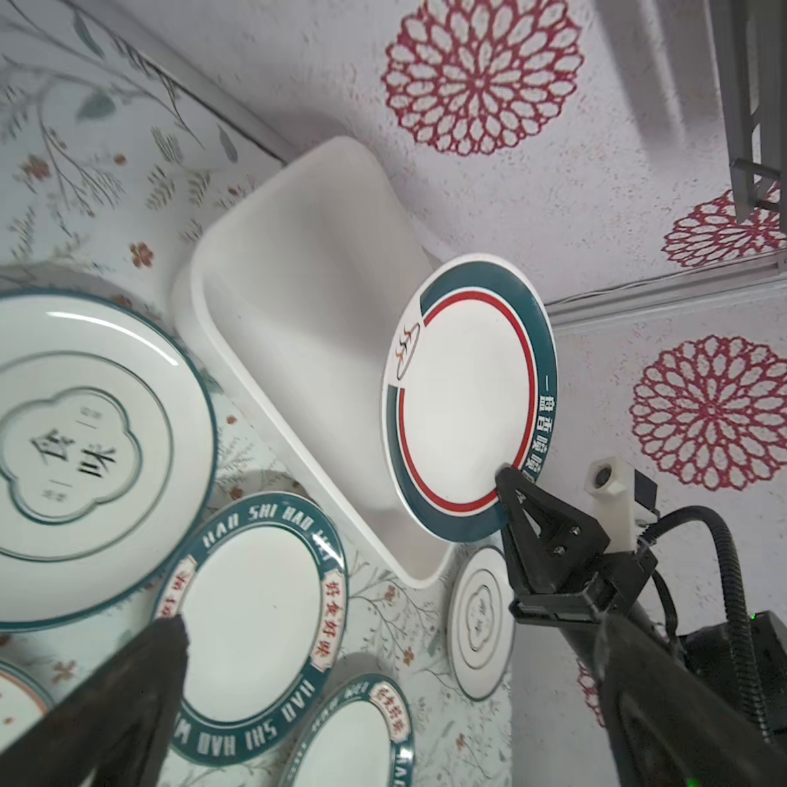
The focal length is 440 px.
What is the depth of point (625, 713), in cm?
8.2
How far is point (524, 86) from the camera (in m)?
0.387
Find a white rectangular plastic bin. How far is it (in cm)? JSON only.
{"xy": [302, 277], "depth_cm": 39.7}
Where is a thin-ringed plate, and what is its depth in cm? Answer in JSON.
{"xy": [472, 356], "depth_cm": 28.3}
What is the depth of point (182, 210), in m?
0.342
